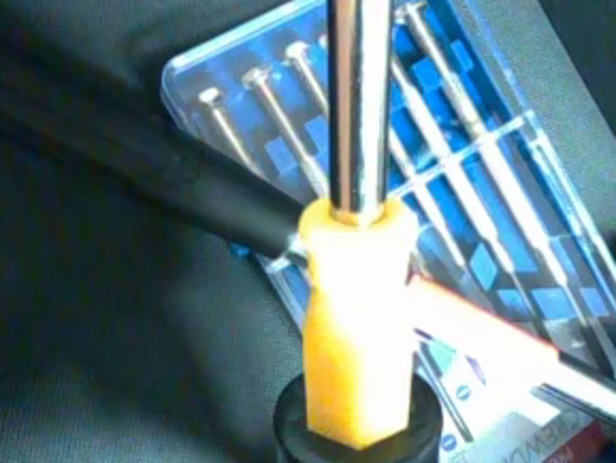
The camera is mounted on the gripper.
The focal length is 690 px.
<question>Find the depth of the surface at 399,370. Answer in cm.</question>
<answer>About 7.0cm</answer>
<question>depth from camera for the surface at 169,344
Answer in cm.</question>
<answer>About 15.1cm</answer>
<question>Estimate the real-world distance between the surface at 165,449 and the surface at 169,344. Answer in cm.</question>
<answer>About 2.2cm</answer>
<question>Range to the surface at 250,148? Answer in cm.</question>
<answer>About 15.0cm</answer>
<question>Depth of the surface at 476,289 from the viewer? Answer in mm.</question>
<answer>About 158mm</answer>
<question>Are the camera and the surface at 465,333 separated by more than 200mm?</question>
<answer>Nope</answer>
